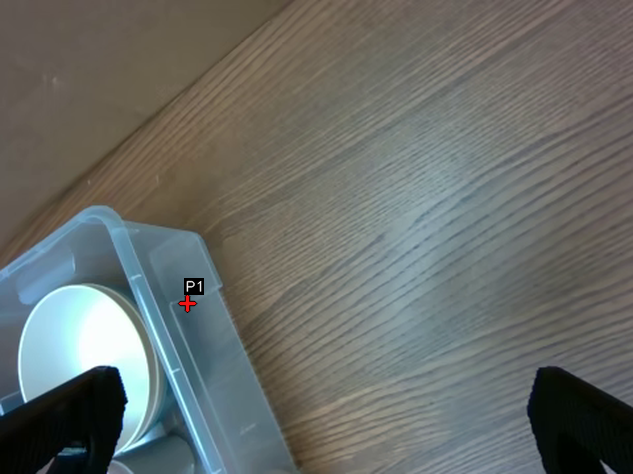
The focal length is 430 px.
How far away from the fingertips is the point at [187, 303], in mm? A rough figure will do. Roughly 341 mm
